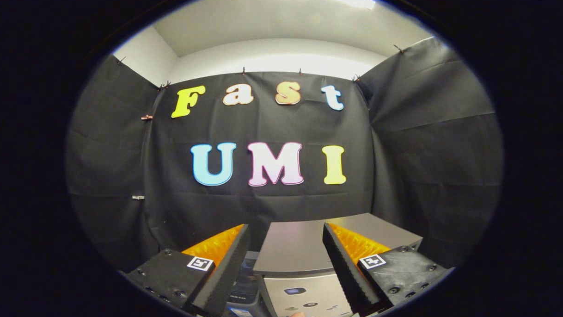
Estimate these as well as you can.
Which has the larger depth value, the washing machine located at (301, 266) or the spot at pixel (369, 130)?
The spot at pixel (369, 130), I'd say.
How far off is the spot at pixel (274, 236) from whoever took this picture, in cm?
37.7 centimeters or so.
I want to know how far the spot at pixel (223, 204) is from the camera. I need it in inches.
34.5 inches.
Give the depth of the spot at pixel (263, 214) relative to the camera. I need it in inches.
The camera is 35.1 inches from the spot at pixel (263, 214).
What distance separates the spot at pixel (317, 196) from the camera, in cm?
Roughly 94.5 centimeters.
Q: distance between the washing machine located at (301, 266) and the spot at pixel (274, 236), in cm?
Best guess: 16.0 centimeters.
